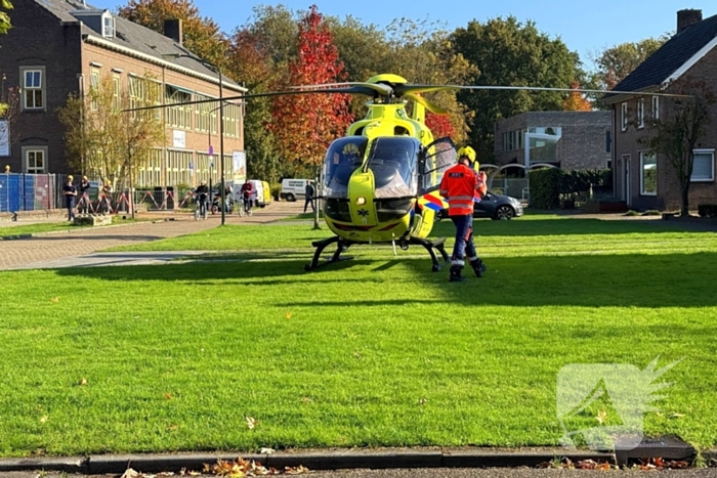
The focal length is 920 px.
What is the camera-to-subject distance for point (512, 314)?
11.1m

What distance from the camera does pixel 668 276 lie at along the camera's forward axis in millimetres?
14891

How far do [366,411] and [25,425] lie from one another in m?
2.53

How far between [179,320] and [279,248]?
12562mm

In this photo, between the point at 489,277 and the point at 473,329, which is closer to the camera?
the point at 473,329

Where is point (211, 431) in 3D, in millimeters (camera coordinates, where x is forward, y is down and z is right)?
(6566, 1379, -1052)

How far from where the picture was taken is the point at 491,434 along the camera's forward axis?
6.39 meters

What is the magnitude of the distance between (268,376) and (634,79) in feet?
141

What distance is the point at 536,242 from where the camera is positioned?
24.8 m

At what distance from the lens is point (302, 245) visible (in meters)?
24.6

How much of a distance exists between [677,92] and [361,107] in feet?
103

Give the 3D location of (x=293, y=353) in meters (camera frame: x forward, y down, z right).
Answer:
(9.02, 1.13, -0.64)

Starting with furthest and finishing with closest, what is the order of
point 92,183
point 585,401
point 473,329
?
point 92,183 → point 473,329 → point 585,401

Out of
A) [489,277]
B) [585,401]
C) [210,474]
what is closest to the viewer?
[210,474]

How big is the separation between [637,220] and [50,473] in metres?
33.4

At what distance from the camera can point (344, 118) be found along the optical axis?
2203 inches

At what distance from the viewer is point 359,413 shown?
6.91 metres

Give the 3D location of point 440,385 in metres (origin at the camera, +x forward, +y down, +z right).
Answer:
(7.70, 1.23, 0.69)

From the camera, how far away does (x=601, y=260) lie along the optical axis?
18.0 m

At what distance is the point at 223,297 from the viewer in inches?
534

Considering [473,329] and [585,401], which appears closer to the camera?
[585,401]

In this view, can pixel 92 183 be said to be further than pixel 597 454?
Yes

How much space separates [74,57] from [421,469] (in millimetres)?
46398
